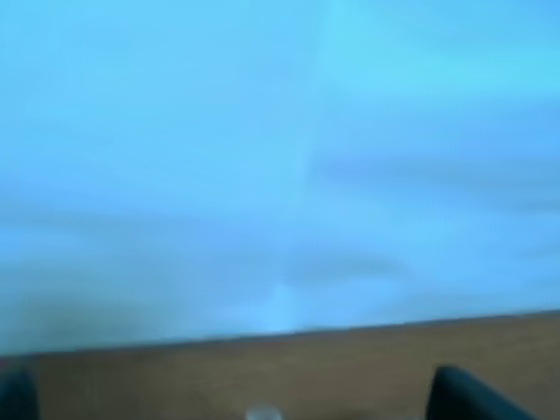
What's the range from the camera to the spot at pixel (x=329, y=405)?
43.0 centimetres
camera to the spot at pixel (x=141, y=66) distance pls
30.6 centimetres
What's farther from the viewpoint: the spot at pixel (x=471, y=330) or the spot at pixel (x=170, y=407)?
The spot at pixel (x=471, y=330)
